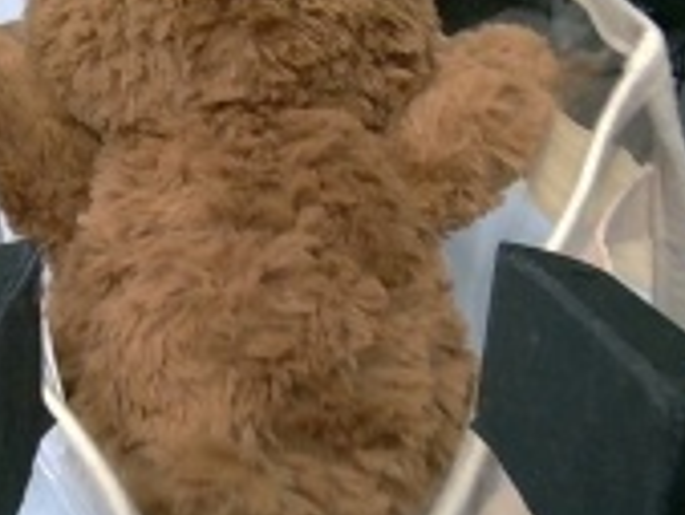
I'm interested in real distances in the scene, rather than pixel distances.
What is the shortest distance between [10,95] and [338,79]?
0.315 ft

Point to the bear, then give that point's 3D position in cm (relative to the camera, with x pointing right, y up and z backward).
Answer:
(241,221), at (-2.6, 0.9, -21.8)

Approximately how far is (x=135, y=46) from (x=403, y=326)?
104mm

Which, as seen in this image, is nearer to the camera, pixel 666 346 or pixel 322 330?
pixel 666 346

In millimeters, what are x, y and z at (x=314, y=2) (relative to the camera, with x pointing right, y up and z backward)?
(-8, 69, -238)

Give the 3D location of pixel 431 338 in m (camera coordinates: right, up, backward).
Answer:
(0.021, -0.020, -0.223)

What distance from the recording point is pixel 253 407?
0.647ft

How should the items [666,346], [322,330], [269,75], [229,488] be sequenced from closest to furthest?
[666,346]
[229,488]
[322,330]
[269,75]

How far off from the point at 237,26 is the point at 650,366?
0.178m

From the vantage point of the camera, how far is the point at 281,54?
0.234 m

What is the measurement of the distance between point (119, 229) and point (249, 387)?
0.184 feet

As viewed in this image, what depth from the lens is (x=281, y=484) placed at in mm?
193

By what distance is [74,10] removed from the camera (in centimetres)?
24.4

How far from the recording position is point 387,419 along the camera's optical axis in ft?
0.685

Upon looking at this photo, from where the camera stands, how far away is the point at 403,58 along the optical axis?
24.2cm

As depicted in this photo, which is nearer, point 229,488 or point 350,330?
point 229,488

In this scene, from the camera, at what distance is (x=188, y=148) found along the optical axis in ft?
0.750

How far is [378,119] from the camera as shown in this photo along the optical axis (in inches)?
9.49
